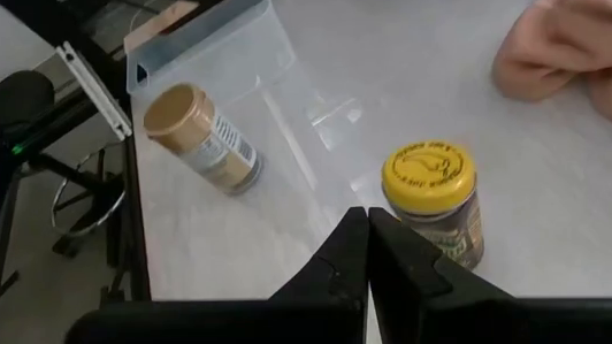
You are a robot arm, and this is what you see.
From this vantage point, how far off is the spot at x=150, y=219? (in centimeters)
About 44.6 cm
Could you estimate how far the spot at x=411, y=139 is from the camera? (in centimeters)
About 34.3 cm
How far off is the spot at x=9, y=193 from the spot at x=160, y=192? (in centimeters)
About 259.2 cm
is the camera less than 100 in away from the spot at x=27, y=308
Yes
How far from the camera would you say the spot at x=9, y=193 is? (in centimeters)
About 245.3 cm
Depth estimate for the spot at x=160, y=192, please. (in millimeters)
About 461 mm
